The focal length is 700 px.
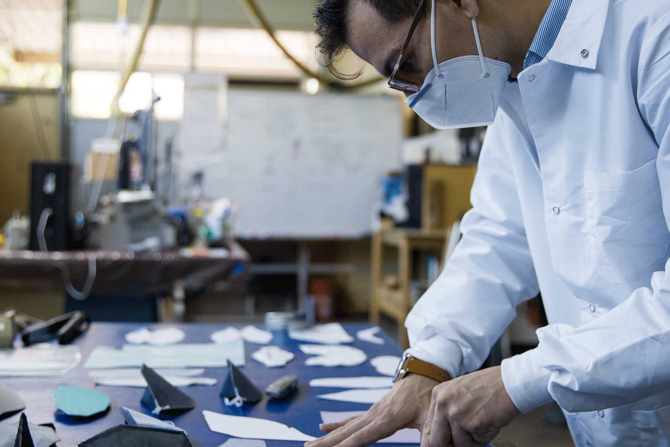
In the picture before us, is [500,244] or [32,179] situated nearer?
[500,244]

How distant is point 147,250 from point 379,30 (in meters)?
2.70

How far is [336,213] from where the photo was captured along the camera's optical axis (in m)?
6.11

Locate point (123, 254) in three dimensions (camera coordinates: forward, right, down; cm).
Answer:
(329, -100, 14)

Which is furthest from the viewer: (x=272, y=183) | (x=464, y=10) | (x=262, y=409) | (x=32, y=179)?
(x=272, y=183)

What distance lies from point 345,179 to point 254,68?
1808 mm

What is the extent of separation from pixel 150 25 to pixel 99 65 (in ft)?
5.30

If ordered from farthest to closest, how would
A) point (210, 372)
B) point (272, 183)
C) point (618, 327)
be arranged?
point (272, 183) > point (210, 372) > point (618, 327)

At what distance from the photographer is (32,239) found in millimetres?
3533

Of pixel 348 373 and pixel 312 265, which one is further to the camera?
pixel 312 265

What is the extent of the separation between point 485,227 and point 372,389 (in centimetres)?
35

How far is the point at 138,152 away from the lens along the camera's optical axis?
12.6ft

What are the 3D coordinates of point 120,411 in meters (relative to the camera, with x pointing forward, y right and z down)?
(1.01, -0.31, 0.27)

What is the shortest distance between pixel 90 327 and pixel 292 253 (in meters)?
5.20

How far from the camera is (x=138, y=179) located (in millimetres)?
3832

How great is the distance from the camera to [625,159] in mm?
849

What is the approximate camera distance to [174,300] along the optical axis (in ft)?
15.8

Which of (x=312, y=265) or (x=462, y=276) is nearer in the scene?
(x=462, y=276)

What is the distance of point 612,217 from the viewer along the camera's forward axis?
34.1 inches

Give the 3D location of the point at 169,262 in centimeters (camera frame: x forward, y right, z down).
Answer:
(325, -77, 18)

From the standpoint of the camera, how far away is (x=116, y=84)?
6.83 metres

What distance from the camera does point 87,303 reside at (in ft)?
10.9

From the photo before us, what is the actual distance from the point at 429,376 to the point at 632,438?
28 cm
